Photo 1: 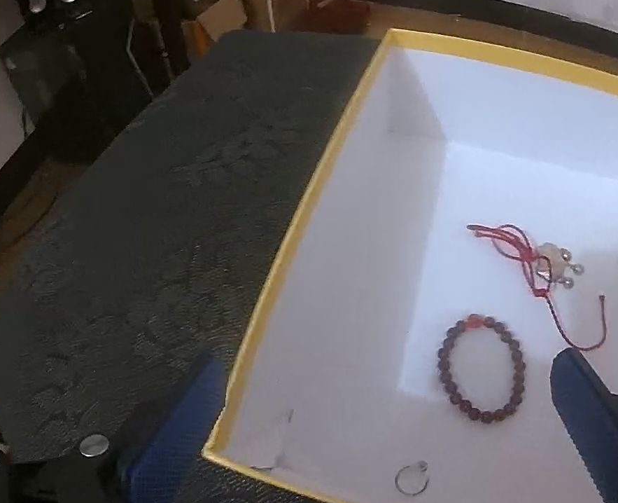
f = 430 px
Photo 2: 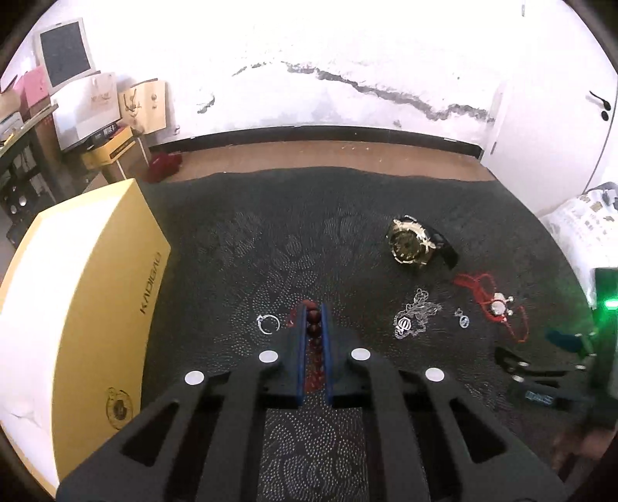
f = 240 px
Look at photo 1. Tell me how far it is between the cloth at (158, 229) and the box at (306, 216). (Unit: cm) 18.8
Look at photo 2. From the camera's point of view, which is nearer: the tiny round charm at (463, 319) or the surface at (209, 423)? surface at (209, 423)
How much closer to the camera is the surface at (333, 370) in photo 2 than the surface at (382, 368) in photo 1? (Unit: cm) 18.4
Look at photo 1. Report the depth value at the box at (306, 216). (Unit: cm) 20.7
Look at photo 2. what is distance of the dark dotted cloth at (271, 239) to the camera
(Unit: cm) 27.5
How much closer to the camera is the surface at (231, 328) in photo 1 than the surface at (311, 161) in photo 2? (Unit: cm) 96.8
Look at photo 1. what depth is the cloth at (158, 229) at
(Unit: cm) 34.7
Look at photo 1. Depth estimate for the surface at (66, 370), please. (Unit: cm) 28.3
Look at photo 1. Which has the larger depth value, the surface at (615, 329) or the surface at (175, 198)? surface at (175, 198)
